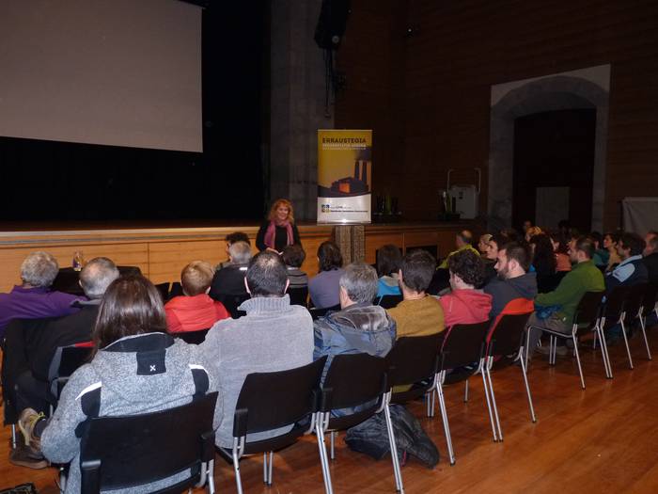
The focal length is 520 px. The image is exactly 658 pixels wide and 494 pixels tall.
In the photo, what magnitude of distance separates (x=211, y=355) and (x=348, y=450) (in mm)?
1327

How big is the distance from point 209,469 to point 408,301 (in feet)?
4.45

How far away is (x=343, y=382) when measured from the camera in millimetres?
2270

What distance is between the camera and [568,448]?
3.01 m

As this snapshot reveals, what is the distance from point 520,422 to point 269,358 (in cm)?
209

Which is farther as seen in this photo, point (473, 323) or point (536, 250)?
point (536, 250)

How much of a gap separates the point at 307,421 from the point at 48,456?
43.3 inches

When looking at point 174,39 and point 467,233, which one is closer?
point 467,233

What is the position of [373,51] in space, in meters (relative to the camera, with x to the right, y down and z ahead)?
(0.88, -3.87, 10.32)

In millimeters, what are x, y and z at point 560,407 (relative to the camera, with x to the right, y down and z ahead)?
(1618, 1122, 3639)

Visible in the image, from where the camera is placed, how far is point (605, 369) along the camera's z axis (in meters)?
4.40

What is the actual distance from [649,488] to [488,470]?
761mm

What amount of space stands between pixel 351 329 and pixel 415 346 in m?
0.42

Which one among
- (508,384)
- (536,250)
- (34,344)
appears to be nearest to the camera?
(34,344)

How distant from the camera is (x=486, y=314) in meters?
3.20

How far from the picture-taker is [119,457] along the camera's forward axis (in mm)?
1562

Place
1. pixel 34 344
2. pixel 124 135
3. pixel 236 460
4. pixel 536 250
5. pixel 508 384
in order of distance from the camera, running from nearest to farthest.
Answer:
1. pixel 236 460
2. pixel 34 344
3. pixel 508 384
4. pixel 536 250
5. pixel 124 135

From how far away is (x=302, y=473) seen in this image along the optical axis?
272cm

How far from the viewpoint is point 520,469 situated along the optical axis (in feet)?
9.11

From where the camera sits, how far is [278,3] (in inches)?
373

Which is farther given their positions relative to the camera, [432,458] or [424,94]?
[424,94]

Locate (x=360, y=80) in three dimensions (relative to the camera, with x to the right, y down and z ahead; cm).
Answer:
(62, -327, 1023)

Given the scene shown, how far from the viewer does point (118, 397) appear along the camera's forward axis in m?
1.53
